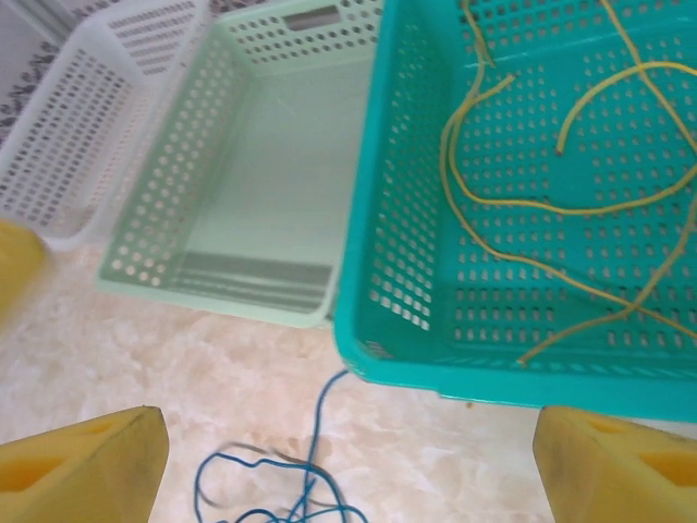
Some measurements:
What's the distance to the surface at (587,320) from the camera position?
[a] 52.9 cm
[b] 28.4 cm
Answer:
[b]
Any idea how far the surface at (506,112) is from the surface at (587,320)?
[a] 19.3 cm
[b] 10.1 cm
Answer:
[a]
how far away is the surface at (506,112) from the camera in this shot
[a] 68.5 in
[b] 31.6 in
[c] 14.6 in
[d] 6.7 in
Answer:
[c]
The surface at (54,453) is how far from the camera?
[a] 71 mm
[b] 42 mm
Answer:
[a]
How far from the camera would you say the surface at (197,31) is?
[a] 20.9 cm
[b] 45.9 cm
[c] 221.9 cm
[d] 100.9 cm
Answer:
[b]
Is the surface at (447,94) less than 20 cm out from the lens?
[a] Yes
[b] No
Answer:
[b]
